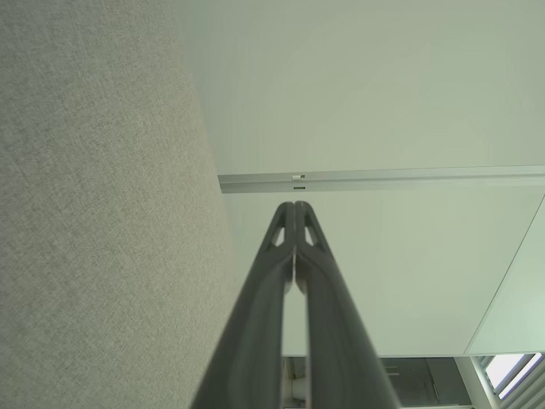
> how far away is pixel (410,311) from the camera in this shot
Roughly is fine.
101 cm
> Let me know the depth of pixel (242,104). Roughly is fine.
68 cm
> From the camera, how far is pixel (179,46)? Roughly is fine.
31 cm
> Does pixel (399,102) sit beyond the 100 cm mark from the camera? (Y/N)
N
